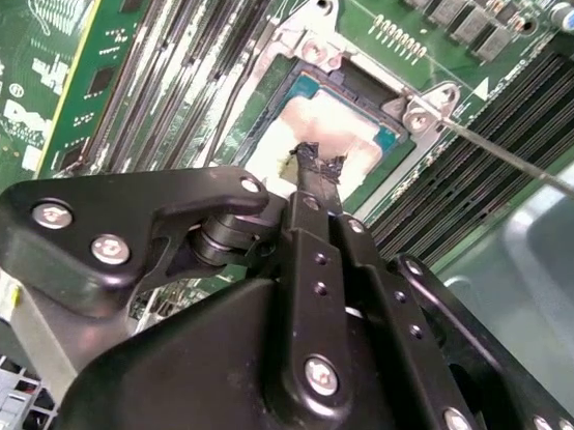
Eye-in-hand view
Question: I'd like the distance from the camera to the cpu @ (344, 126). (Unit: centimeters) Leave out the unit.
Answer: 15.2

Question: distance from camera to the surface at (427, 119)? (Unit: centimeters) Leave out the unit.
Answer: 15.2

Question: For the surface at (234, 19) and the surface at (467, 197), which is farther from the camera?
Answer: surface at (467, 197)

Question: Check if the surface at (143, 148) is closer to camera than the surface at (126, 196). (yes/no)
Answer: No

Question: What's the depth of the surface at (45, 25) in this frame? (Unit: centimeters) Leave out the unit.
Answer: 13.9

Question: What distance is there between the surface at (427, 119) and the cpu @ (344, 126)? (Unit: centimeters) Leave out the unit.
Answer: 3.1

